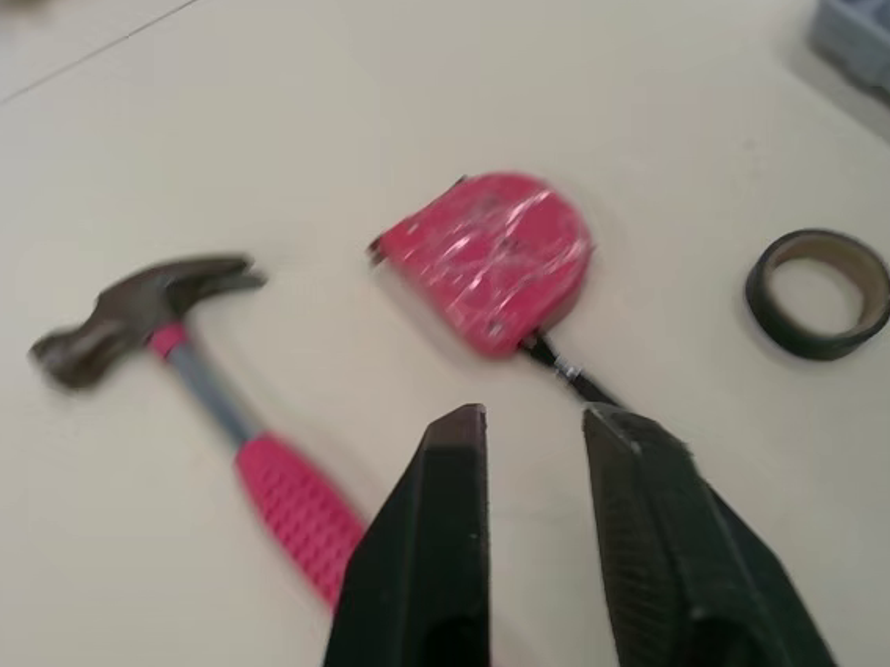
<question>Which way across the photo must the hammer at pixel (140, 311) be dragged so that it reaches the black tape roll at pixel (823, 245)? Answer right or left.</question>
<answer>right</answer>
<question>Does the black tape roll at pixel (823, 245) have a width below 0.03 m? Write 1 for yes and 0 for no.</question>
<answer>0</answer>
